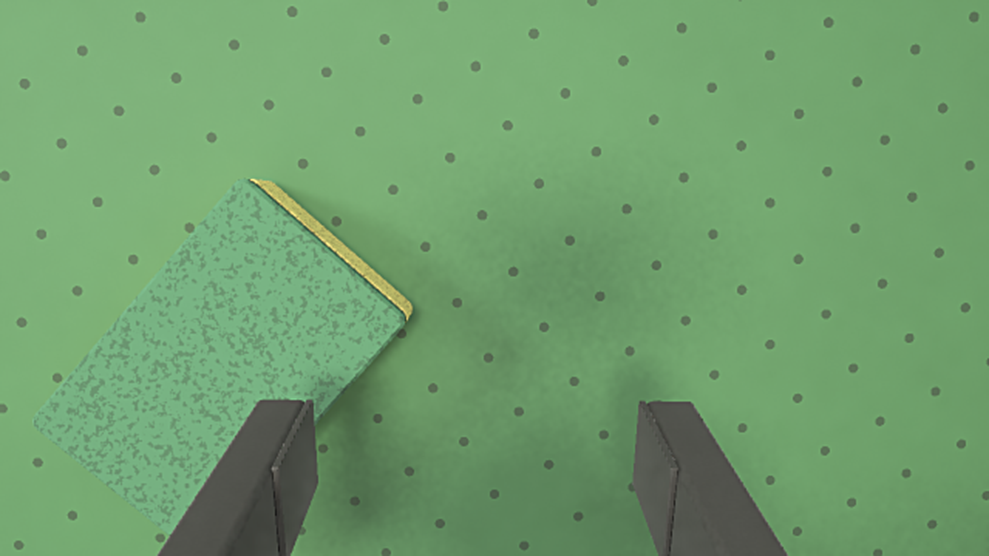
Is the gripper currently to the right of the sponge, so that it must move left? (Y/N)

Y

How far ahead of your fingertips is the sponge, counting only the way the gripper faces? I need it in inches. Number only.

1.6

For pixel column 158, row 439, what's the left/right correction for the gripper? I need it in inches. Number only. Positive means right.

-3.7

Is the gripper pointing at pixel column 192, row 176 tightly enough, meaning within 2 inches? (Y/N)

N

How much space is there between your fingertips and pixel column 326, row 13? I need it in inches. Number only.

5.6

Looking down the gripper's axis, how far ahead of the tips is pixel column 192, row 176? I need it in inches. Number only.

3.0

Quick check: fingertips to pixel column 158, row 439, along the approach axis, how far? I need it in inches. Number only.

1.4

